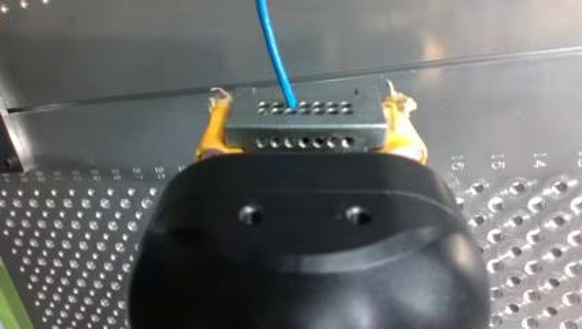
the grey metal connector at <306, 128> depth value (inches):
4.7
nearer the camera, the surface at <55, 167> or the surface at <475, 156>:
surface at <475, 156>
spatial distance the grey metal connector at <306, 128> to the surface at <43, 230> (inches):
13.4
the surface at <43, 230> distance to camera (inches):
14.4
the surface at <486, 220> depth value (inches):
9.3
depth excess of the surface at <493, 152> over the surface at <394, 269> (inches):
6.0
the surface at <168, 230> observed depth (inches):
3.0
